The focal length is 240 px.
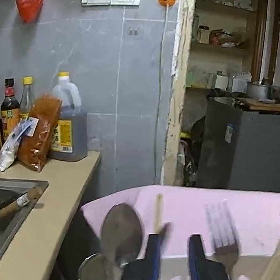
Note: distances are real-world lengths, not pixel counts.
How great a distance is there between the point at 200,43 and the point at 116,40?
1.41 meters

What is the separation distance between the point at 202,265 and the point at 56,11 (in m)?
0.78

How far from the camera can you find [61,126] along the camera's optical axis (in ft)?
2.14

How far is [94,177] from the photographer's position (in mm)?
803

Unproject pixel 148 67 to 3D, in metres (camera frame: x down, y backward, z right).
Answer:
(-0.219, -0.705, 0.021)

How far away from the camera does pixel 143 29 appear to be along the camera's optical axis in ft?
2.20

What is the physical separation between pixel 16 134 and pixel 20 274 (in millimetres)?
445

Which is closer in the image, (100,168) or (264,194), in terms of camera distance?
(264,194)

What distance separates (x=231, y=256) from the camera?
0.19 m

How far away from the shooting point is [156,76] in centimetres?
71.3

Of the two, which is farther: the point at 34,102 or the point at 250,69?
the point at 250,69

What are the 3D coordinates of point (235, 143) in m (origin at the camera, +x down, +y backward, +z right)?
(0.007, -1.141, 0.472)

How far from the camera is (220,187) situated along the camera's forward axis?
51.87 inches

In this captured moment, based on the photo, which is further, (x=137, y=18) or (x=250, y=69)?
(x=250, y=69)

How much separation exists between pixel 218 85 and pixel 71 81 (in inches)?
57.79

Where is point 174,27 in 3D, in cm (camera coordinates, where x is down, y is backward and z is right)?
(-34.1, -67.0, 9.2)

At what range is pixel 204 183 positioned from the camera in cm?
159.9

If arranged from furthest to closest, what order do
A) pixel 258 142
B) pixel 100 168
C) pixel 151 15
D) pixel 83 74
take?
1. pixel 258 142
2. pixel 100 168
3. pixel 83 74
4. pixel 151 15

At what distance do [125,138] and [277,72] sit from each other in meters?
1.48

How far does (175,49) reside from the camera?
69.2cm

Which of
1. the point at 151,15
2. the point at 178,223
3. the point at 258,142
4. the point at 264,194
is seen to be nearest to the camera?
the point at 178,223

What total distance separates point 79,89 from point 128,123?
18.7cm

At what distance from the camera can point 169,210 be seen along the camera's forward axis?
42.7 cm
